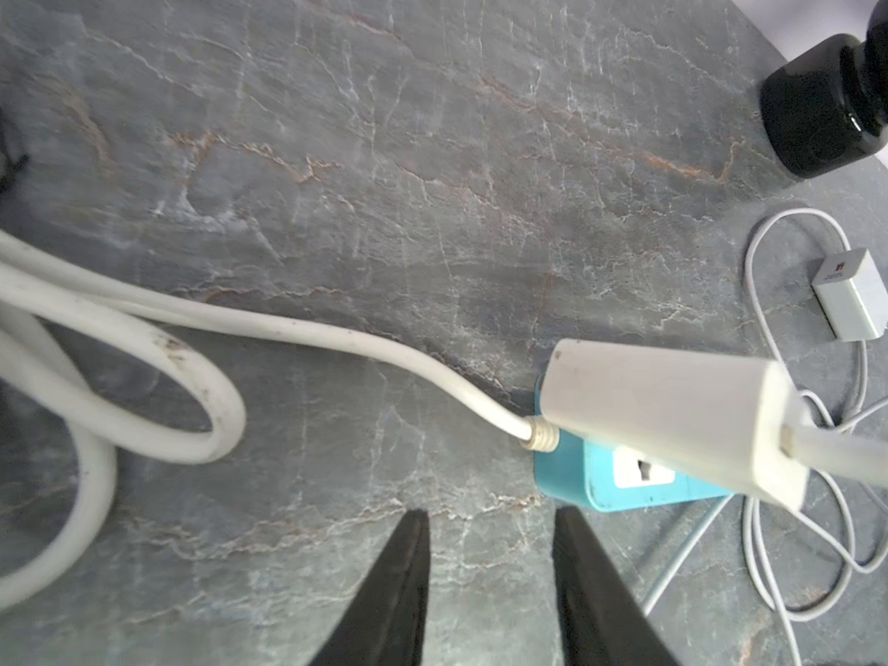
Please say whether the small white adapter at x=850, y=287 lies to the right of the robot's hand. Return a boolean. true
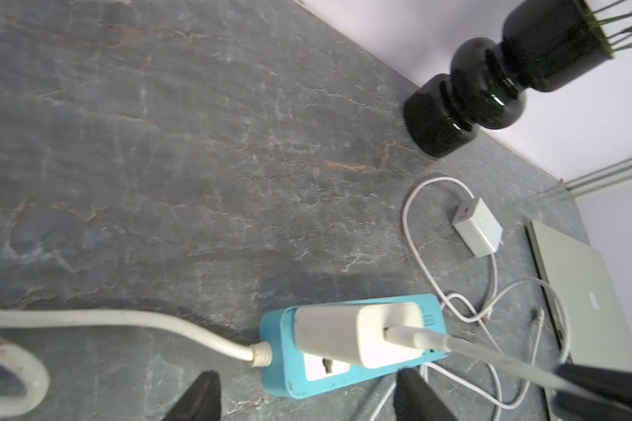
Please say whether the black pot at x=553, y=45 lies to the right of the robot's hand. Return a boolean. true
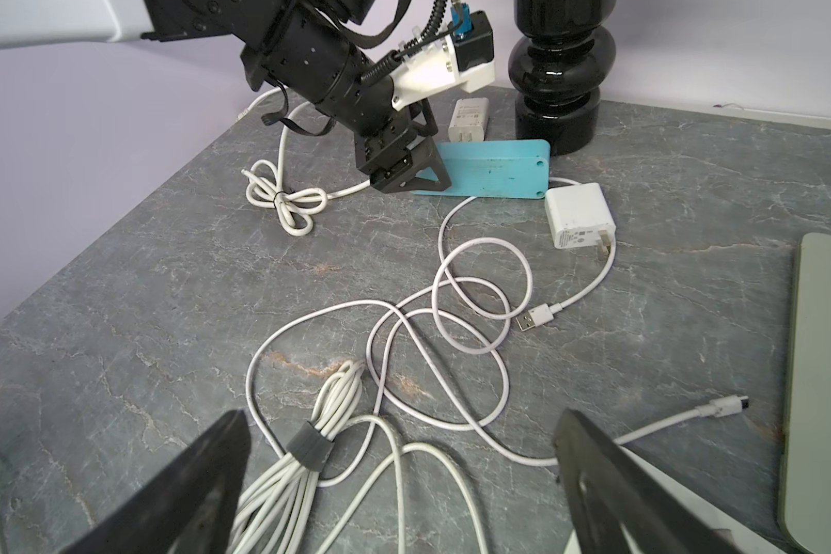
Please say whether the small white adapter at x=580, y=219 lies to the right of the robot's hand. Return a boolean. true
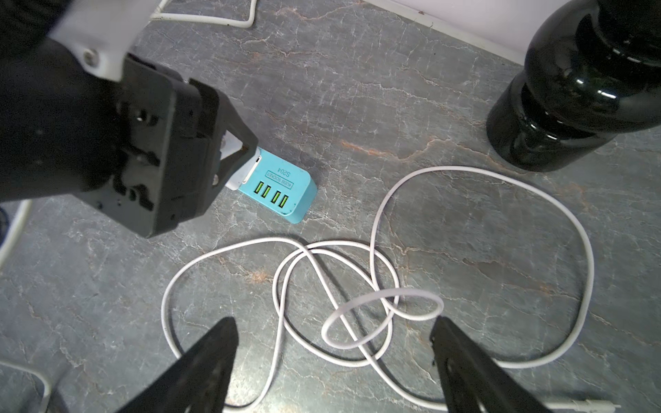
Please say whether the blue power strip at x=281, y=185 lies to the right of the robot's hand. Return a boolean. false
